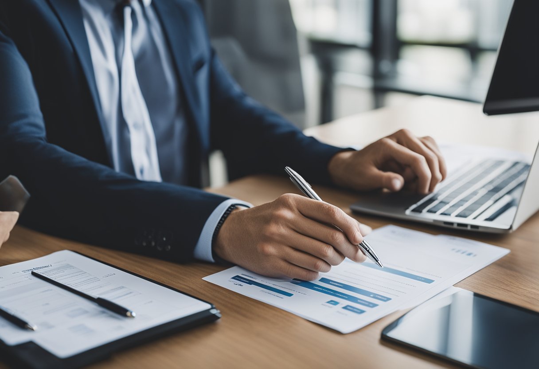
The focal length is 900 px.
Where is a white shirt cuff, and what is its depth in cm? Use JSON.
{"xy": [211, 229], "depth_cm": 85.1}
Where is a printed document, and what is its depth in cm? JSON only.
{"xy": [371, 281], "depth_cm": 80.4}
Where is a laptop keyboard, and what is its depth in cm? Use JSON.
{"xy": [474, 190], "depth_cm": 100.4}
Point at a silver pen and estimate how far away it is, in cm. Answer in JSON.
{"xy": [316, 197], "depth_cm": 84.7}
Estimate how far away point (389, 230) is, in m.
0.928
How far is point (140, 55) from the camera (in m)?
1.223
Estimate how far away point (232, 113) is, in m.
1.298
